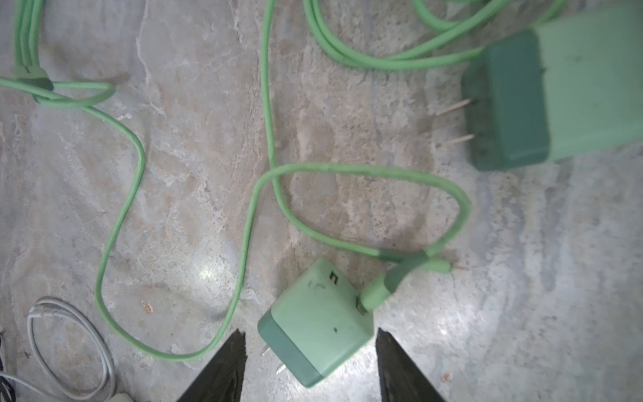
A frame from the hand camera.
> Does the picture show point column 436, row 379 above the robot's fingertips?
No.
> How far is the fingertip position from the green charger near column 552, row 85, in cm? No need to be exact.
About 12 cm from the green charger near column 552, row 85.
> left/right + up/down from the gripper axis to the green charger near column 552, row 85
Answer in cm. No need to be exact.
Shift 8 cm right and 9 cm up.
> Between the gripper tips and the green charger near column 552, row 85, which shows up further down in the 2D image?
In the 2D image, the gripper tips appear further down.
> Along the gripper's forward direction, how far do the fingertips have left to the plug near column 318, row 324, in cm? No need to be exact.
1 cm ahead.
